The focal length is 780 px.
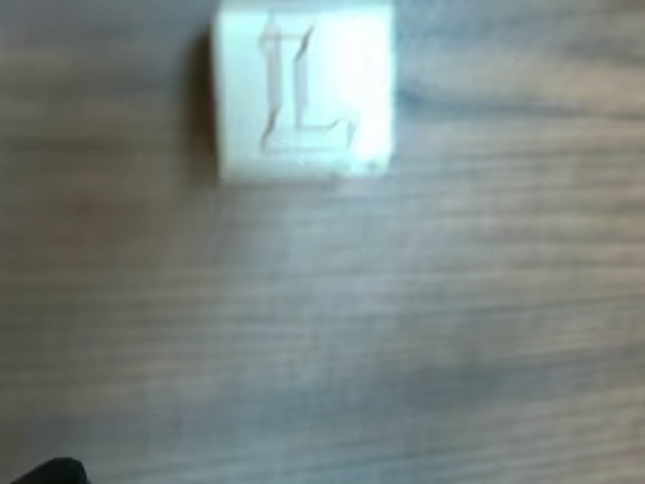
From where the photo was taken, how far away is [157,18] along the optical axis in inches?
6.36

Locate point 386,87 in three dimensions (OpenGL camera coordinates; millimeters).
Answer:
(12, 27, -139)

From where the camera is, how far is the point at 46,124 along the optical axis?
0.529 feet

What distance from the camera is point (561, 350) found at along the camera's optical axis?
0.598 feet

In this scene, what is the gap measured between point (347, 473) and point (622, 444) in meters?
0.07

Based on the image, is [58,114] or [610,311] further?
[610,311]

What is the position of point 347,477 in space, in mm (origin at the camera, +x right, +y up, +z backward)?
(6, -53, -179)

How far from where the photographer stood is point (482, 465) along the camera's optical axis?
0.18 metres

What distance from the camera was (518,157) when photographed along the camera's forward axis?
0.17 m

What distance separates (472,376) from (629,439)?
0.151 ft

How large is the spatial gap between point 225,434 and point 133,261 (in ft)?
0.14

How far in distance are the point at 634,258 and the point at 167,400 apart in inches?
4.41

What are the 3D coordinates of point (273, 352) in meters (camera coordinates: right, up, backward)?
(-0.010, -0.024, -0.173)

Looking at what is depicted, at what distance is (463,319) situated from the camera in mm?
178

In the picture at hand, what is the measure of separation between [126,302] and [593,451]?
0.12 m

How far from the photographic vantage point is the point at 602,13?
0.17m

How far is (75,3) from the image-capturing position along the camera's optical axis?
0.522 feet

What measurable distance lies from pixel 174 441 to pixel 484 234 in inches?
3.18

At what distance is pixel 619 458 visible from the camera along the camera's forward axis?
18.8cm
